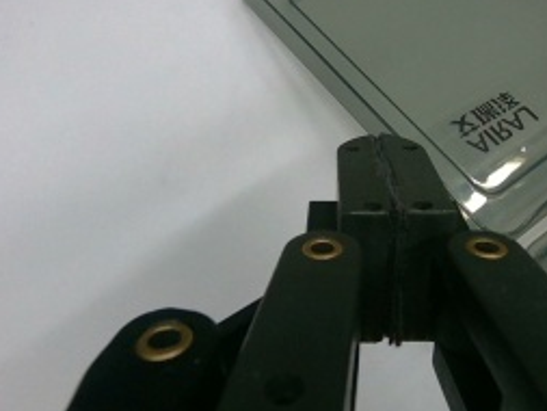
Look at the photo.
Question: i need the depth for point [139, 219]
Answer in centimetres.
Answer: about 14.8 centimeters

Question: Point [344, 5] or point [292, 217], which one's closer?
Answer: point [292, 217]

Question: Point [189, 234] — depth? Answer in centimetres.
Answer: about 14.6 centimeters

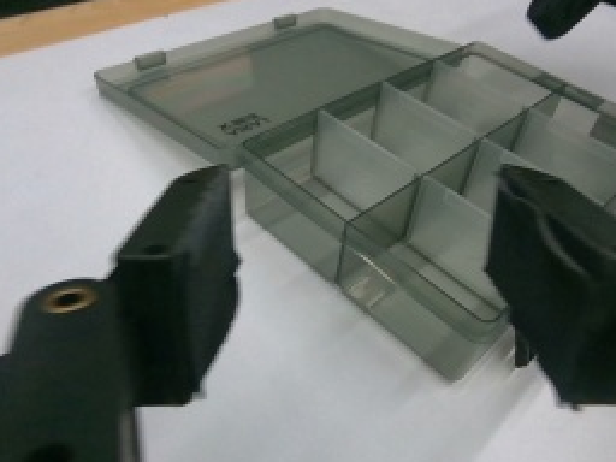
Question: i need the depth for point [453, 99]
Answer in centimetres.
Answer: about 30.3 centimeters

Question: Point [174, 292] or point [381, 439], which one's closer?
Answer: point [174, 292]

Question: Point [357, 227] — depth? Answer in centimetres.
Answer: about 19.6 centimeters

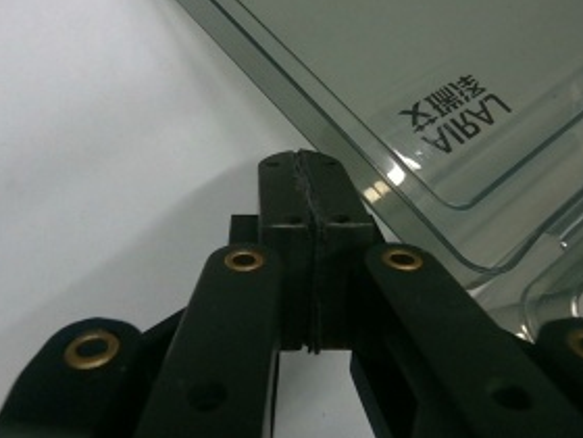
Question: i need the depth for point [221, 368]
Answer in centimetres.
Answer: about 5.6 centimeters

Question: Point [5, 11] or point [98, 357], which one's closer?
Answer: point [98, 357]

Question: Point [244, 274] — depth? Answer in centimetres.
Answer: about 7.4 centimeters

